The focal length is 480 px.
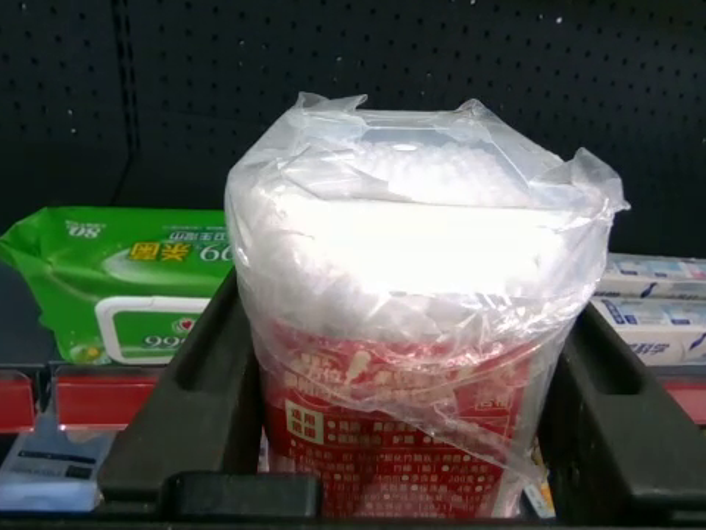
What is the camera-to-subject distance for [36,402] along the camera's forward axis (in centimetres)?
28.9

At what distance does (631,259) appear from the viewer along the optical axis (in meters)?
0.439

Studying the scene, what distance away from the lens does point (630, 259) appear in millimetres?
438

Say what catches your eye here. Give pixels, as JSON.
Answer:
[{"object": "plastic-wrapped red swab pack", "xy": [421, 295]}]

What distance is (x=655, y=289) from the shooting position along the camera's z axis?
1.381 feet

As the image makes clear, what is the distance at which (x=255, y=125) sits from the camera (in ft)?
1.752
